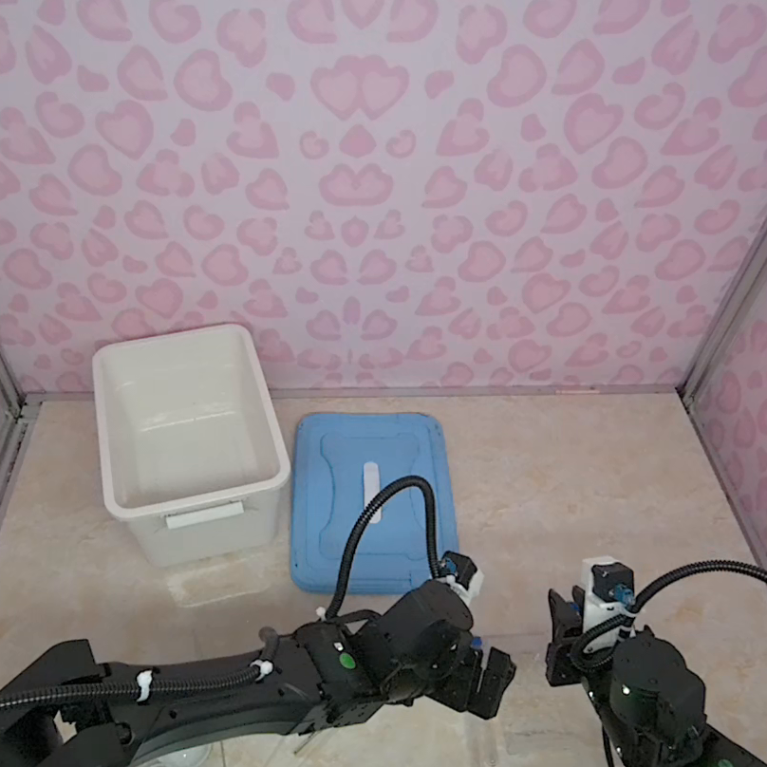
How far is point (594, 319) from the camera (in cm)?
115.9
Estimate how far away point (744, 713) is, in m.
0.88
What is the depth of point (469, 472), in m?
1.13
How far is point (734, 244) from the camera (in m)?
1.05
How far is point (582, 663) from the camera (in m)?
0.68
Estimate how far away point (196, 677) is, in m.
0.51
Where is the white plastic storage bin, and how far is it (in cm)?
(191, 450), 115.4 cm
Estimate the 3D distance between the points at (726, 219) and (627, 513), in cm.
44.4
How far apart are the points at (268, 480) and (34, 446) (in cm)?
50.4
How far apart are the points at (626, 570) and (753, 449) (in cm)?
60.6
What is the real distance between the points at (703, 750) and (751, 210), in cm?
78.1
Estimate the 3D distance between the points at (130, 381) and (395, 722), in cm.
63.8
